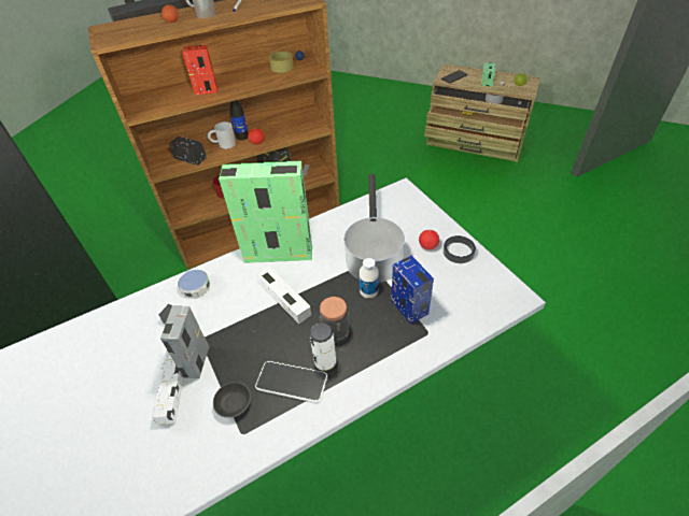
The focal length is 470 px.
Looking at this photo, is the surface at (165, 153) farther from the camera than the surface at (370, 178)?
Yes

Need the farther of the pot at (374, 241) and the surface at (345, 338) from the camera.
pot at (374, 241)

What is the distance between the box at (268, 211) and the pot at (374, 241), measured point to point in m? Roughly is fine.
0.4

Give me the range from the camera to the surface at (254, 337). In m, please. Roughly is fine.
1.2

